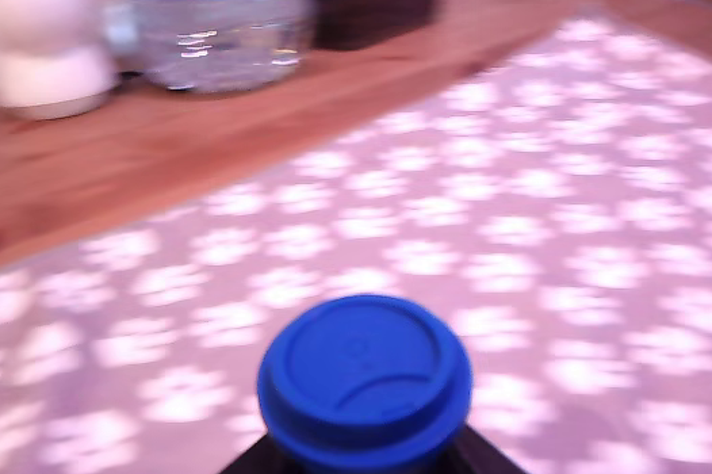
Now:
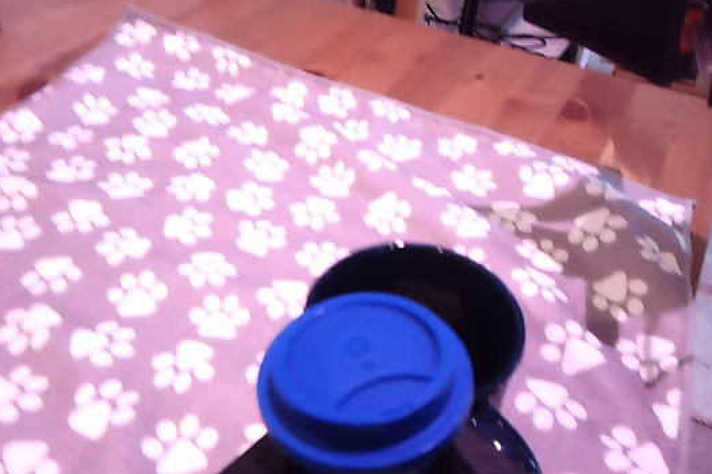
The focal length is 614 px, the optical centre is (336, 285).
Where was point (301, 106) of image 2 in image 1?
out of view
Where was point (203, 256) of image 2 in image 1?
[679, 249]
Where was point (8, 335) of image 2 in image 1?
[479, 275]
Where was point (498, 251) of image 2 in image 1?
out of view
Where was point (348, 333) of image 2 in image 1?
moved
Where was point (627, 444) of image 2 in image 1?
out of view
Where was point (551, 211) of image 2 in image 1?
out of view
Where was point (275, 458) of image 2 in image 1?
on the gripper
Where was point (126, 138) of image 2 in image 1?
[575, 123]
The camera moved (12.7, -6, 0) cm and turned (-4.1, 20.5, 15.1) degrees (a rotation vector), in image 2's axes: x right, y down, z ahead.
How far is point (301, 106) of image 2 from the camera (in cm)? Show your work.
In image 1: out of view, so can't triangulate
Depth ≈ 50.0 cm
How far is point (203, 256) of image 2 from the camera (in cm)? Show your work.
In image 1: (679, 249)
Lens distortion: small
With the camera's turn undone = (679, 249) rotated by (4.1, -20.5, -15.1) degrees = (410, 159)
Parallax in x = 410 - 203 = 207 px
Pixels from centre = 410 - 336 = 74 px
Depth = (focal length · move right - pixels from centre · move ahead) / parallax = (614 · 12.7 - 74 · 0) / 207 = (7797.8 - 0) / 207 = 7797.8 / 207 = 37.7 cm
